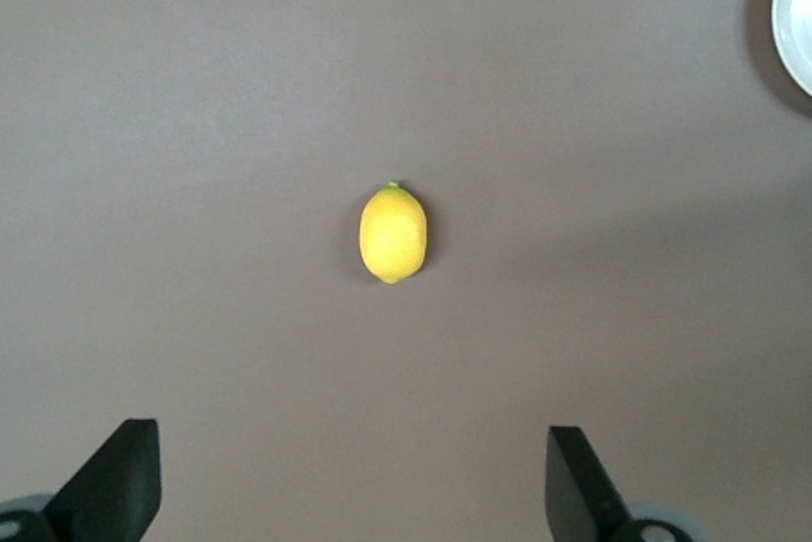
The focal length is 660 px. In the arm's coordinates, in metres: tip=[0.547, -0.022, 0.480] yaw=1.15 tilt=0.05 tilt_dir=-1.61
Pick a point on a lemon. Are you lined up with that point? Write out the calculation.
Lemon: pixel (393, 220)
Going straight down, the gripper lands at: (407, 228)
Error right in the picture: about -0.012 m
Error up in the picture: about 0.008 m
Picture right, in the arm's axes = (cos(yaw), sin(yaw)) = (cos(1.15), sin(1.15)) = (0.408, 0.913)
Picture up, in the arm's axes = (-sin(yaw), cos(yaw)) = (-0.913, 0.408)
Move = error right * picture right + error up * picture up = -0.012 * (0.408, 0.913) + 0.008 * (-0.913, 0.408) = (-0.012, -0.008) m
Target = tip + move = (0.547, -0.022) + (-0.012, -0.008) = (0.535, -0.030) m
Distance to move = sqrt((-0.012)^2 + (-0.008)^2) = 0.014 m
Lined up (within 0.02 m)? 0.014 < 0.02, so yes
